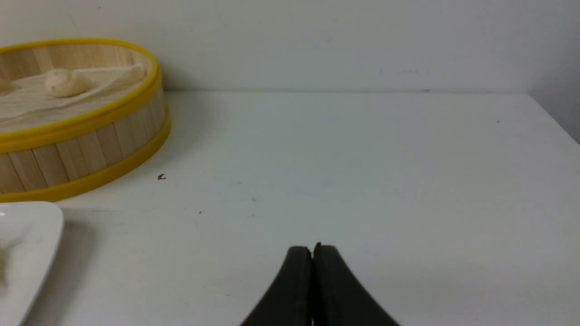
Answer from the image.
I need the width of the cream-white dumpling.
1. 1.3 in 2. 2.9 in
1. 1.3 in
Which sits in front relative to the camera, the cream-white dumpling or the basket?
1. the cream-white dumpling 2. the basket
2. the basket
